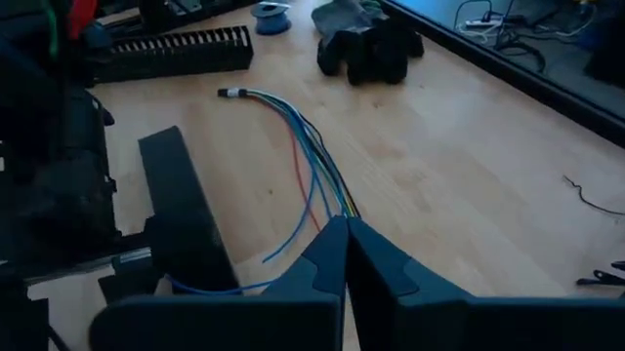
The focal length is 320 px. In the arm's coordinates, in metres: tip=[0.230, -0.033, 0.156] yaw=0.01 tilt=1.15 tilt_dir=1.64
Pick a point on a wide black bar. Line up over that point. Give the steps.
Wide black bar: at (596, 117)
Where the gripper would land: below the picture
Offset right in the picture: about 0.275 m
Offset up in the picture: about 0.224 m
Picture right, in the arm's axes = (cos(yaw), sin(yaw)) = (cos(0.01), sin(0.01)) = (1.000, 0.010)
Picture up, in the arm's axes = (-sin(yaw), cos(yaw)) = (-0.010, 1.000)
Move = offset right * picture right + offset up * picture up = 0.275 * (1.000, 0.010) + 0.224 * (-0.010, 1.000) = (0.273, 0.227) m
New position = tip + move = (0.230, -0.033) + (0.273, 0.227) = (0.503, 0.194) m
Length of the move = sqrt(0.273^2 + 0.227^2) = 0.355 m
Lined up to begin with (within 0.02 m)? 0.355 >= 0.02, so no
